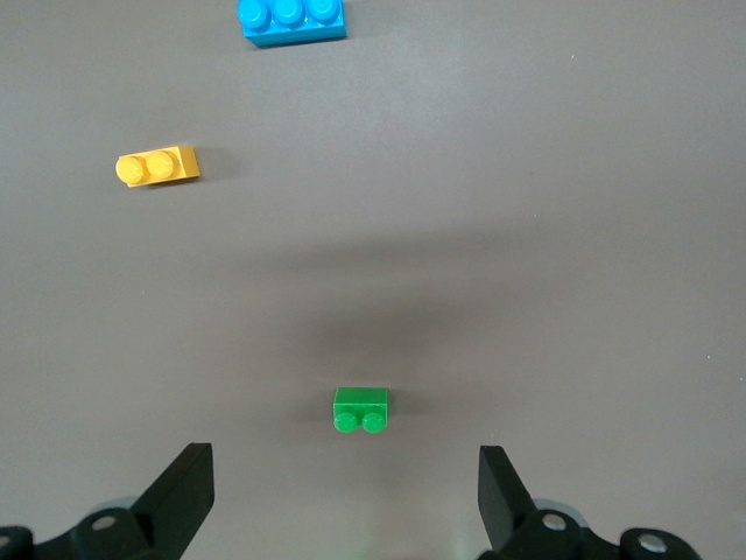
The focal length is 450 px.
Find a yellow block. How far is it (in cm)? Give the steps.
Location: (156, 167)
Opposite edges: (154, 150), (159, 183)
Size in the image = √((159 - 154)² + (183 - 150)²) = 33 px
True size ≈ 3.3 cm
Depth = focal length · true size / size in the image = 450 · 3.3 / 33 = 45.0 cm
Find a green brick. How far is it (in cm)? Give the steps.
Location: (360, 412)
Opposite edges: (333, 410), (388, 410)
Size in the image = 388 - 333 = 55 px
True size ≈ 6.3 cm
Depth = focal length · true size / size in the image = 450 · 6.3 / 55 = 51.5 cm
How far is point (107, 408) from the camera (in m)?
0.571
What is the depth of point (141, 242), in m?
0.505
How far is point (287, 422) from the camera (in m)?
0.572
